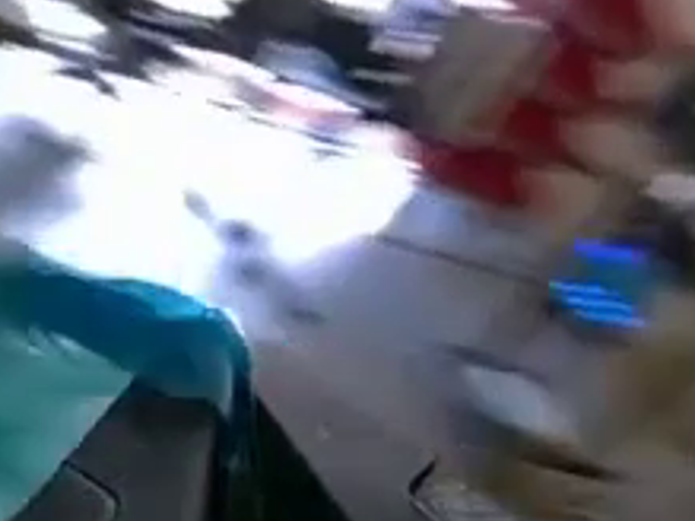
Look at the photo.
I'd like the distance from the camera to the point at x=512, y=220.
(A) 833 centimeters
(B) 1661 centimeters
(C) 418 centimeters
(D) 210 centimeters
(C)
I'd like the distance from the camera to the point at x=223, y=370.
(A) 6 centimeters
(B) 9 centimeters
(B)
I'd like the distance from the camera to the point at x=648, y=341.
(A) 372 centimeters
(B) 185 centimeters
(A)
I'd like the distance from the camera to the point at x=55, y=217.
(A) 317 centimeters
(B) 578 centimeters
(A)
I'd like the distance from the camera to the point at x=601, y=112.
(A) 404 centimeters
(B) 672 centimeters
(A)
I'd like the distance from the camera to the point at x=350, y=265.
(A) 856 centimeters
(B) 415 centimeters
(B)
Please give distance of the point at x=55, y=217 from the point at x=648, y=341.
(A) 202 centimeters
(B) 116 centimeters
(A)
